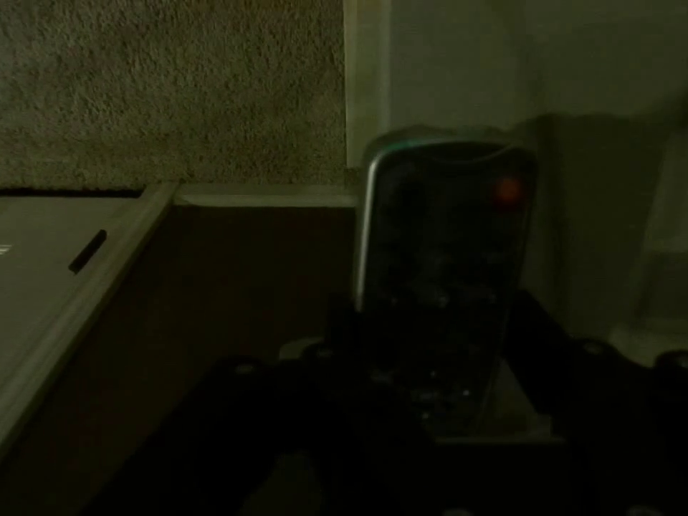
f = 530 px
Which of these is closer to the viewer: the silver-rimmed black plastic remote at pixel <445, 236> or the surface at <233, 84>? The silver-rimmed black plastic remote at pixel <445, 236>.
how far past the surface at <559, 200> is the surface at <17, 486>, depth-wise ~28 centimeters.
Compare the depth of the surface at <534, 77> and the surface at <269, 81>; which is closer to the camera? The surface at <534, 77>.
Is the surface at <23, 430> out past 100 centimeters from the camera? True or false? False.
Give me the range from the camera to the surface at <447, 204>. ~15 centimeters.
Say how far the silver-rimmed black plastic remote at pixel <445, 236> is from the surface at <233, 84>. ~82 centimeters.
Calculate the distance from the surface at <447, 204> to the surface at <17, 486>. ~49 centimeters.
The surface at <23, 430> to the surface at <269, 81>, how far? ~63 centimeters.
